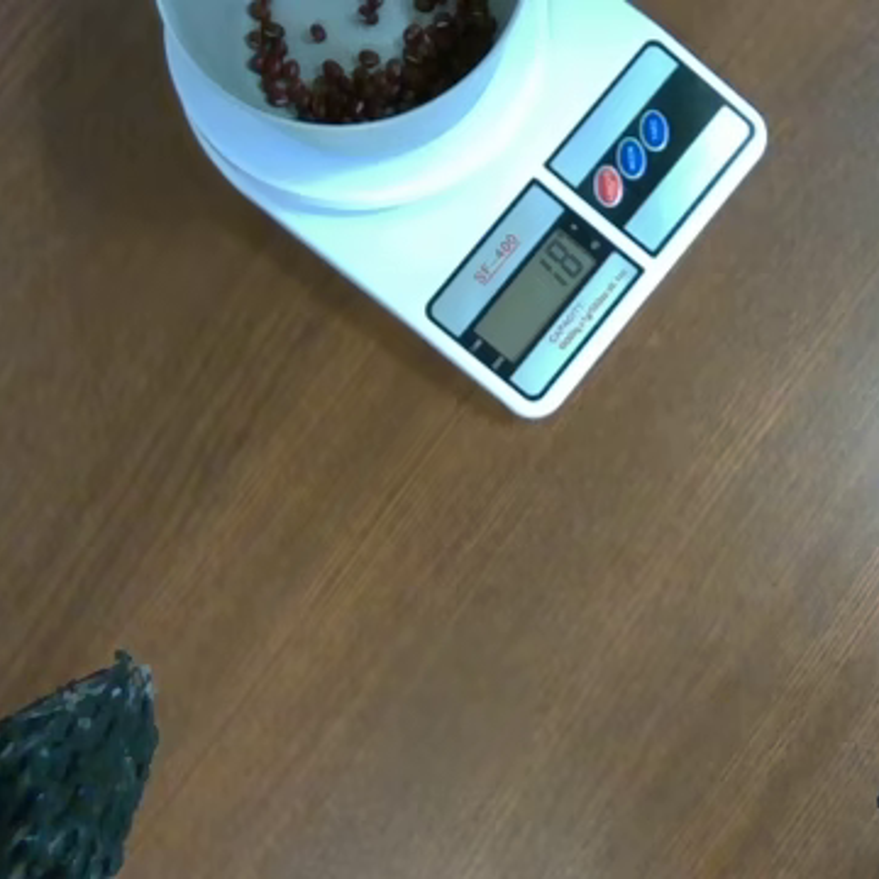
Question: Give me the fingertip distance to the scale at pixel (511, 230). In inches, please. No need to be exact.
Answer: About 9 inches

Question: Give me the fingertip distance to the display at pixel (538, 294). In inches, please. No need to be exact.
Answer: About 9 inches

